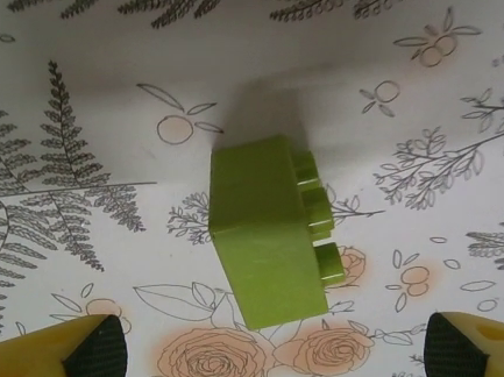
[request] Tell me the width of the small light green plastic brick in the real world.
[reply] 2.4cm
[request] What is the longest dimension of the small light green plastic brick?
[reply] 4.3cm
[request] How far back from the lens is the small light green plastic brick?
[reply] 8.9cm
[request] Give me the direct distance from the small light green plastic brick at [263, 232] to the floral counter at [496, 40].
[reply] 7.1cm
